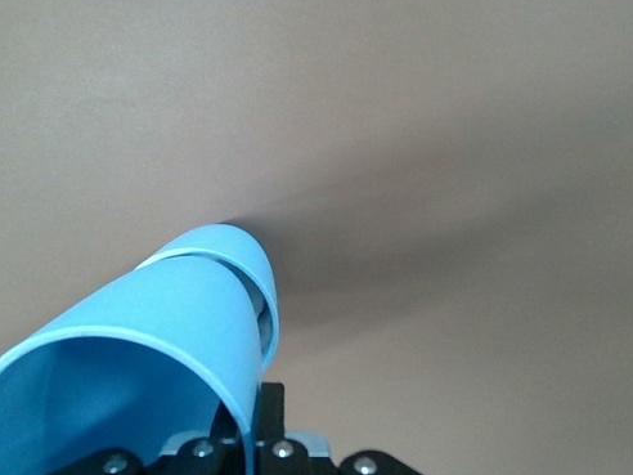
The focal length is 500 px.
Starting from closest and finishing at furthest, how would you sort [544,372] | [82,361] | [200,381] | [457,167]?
[82,361] → [200,381] → [457,167] → [544,372]

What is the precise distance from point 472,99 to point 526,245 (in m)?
0.103

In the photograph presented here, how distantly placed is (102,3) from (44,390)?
0.773 ft

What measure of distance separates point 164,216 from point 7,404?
199 mm

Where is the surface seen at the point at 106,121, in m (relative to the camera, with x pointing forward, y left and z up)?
(0.303, 0.132, 0.072)

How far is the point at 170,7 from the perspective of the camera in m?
0.290

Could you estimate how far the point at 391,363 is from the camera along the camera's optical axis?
35.3 cm

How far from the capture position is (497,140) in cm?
31.9

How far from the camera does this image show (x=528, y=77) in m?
0.311

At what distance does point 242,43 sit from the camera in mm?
297

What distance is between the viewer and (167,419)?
0.620ft

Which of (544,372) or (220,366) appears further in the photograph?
(544,372)

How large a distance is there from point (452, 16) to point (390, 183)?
10.6 cm

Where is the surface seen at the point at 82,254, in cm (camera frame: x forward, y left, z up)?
(32.2, 15.5, -1.1)

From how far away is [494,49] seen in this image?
306 mm

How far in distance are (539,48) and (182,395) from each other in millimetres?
283

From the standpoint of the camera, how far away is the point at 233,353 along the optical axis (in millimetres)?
136

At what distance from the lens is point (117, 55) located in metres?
0.294

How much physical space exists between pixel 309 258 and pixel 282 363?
3.10 inches

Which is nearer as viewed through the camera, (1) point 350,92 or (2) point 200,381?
(2) point 200,381

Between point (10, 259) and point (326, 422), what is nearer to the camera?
point (10, 259)

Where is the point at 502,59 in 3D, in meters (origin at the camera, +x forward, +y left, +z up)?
(0.308, -0.113, 0.109)

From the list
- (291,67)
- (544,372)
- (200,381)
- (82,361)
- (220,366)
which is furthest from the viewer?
(544,372)
